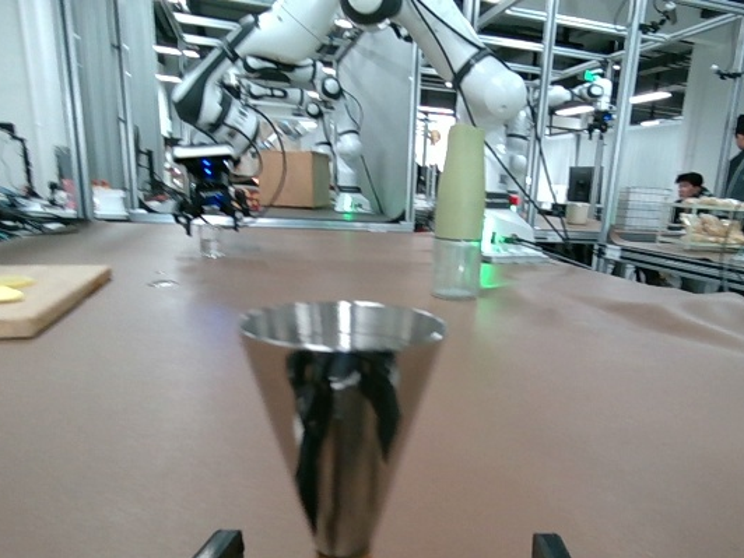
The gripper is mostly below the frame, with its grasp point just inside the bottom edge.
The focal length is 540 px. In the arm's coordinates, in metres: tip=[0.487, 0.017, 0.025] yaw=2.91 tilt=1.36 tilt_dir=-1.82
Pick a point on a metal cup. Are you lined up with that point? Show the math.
Metal cup: pixel (341, 460)
Where the gripper would land if lowered straight down: (388, 546)
Offset right in the picture ≈ -0.008 m
Offset up in the picture ≈ -0.034 m (measured parallel to the ground, though from here the point appears above the landing spot)
Picture right, in the arm's axes = (cos(yaw), sin(yaw)) = (cos(2.91), sin(2.91)) = (-0.973, 0.230)
Picture up, in the arm's axes = (-sin(yaw), cos(yaw)) = (-0.230, -0.973)
Move = offset right × picture right + offset up × picture up = -0.008 × (-0.973, 0.230) + (-0.034) × (-0.230, -0.973) = (0.016, 0.031) m
Goal = tip + move = (0.487, 0.017) + (0.016, 0.031) = (0.503, 0.048) m
Distance to move = √(0.016² + 0.031²) = 0.035 m
Lined up (within 0.02 m)? 0.035 ≥ 0.02, so no
